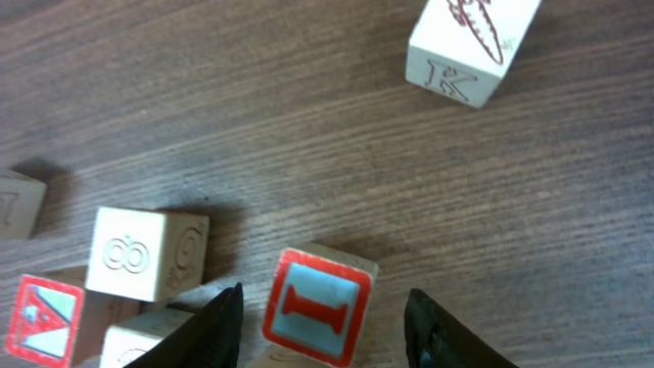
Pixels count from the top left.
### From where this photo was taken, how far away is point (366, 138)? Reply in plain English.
The depth is 13.8 centimetres.

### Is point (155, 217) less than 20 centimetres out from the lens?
Yes.

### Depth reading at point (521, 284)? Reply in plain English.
It's about 11.9 centimetres away.

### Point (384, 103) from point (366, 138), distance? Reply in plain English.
roughly 1.6 centimetres

